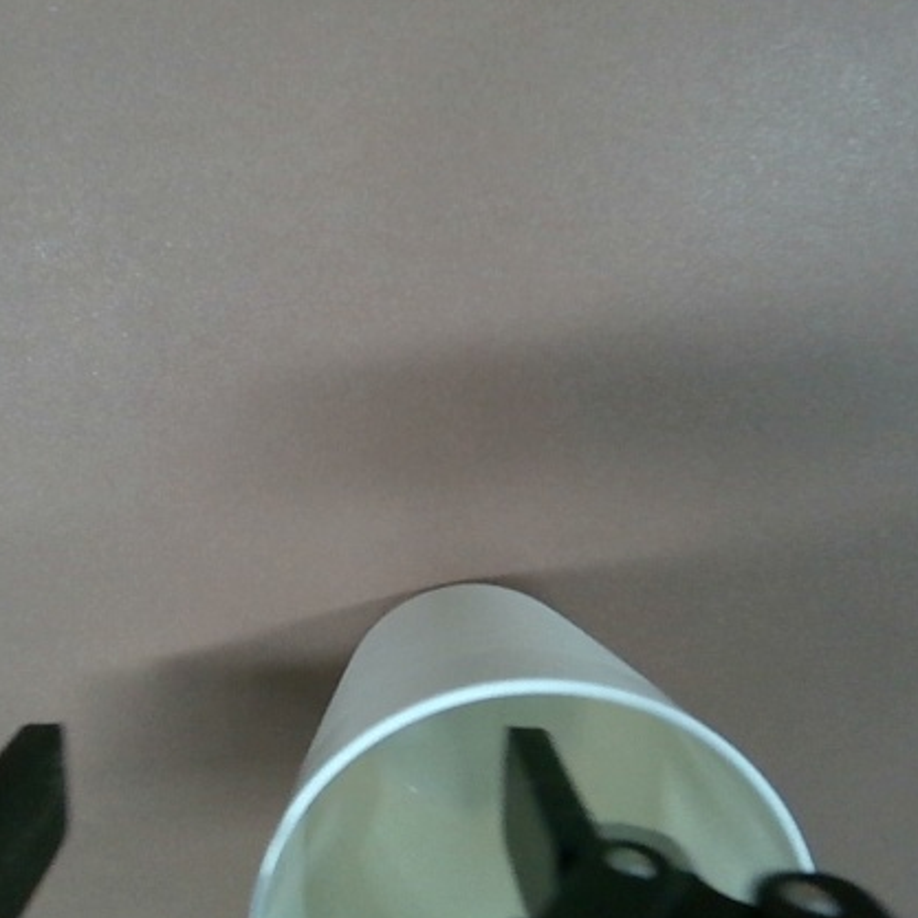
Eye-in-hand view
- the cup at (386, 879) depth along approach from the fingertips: 6 millimetres
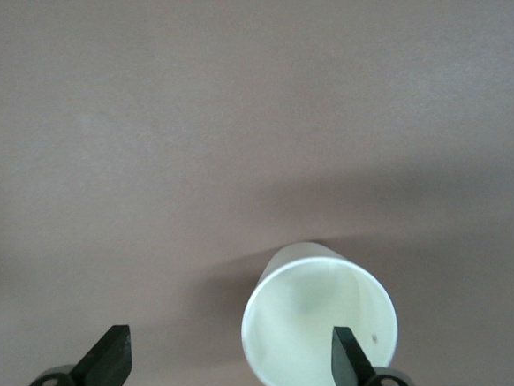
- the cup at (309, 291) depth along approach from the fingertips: 83 millimetres
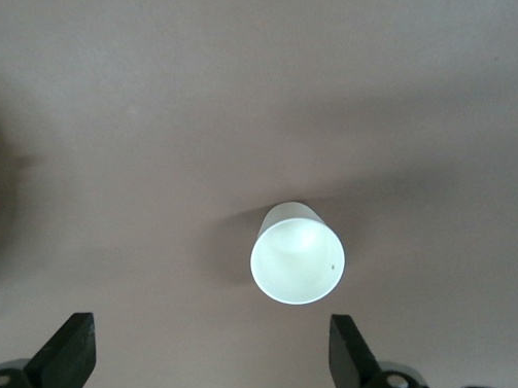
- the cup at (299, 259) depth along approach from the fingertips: 233 millimetres
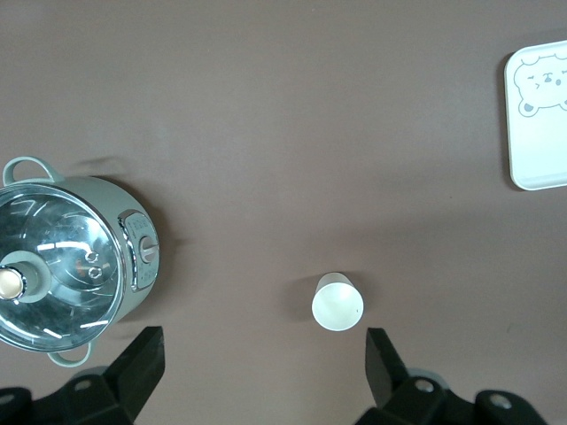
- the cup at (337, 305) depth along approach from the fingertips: 354 millimetres
